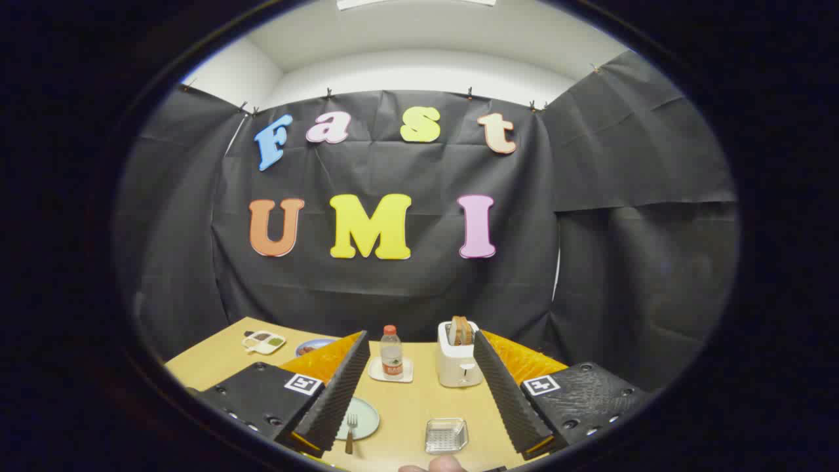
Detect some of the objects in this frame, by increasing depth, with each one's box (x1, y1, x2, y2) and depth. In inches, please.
- white toaster: [437, 321, 483, 387]; 16.4 in
- plastic bottle with red cap: [380, 325, 403, 380]; 17.9 in
- bread slice: [448, 316, 462, 346]; 19.9 in
- white tray: [368, 357, 414, 383]; 20.0 in
- blue letter: [254, 114, 292, 171]; 30.4 in
- orange letter: [249, 199, 304, 257]; 30.5 in
- yellow letter: [330, 194, 412, 260]; 33.5 in
- yellow letter: [400, 106, 440, 142]; 34.7 in
- orange letter: [477, 113, 516, 154]; 35.7 in

